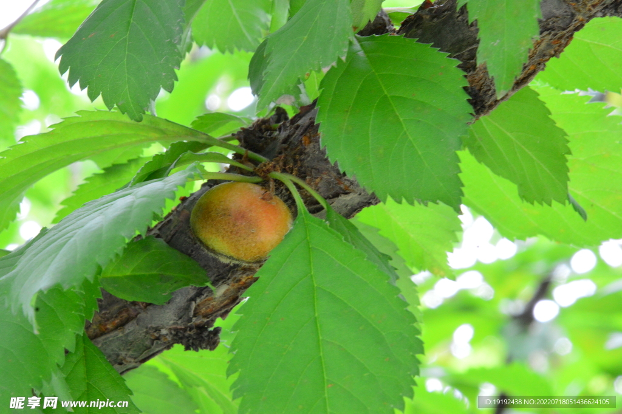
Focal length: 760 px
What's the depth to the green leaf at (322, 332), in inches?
about 10.5 in

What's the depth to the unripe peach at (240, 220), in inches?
about 11.2 in

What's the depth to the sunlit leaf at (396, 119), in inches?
about 10.7 in

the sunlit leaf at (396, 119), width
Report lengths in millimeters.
about 55 mm

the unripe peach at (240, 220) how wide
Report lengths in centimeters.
about 3.9 cm

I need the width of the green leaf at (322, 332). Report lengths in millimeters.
about 64 mm

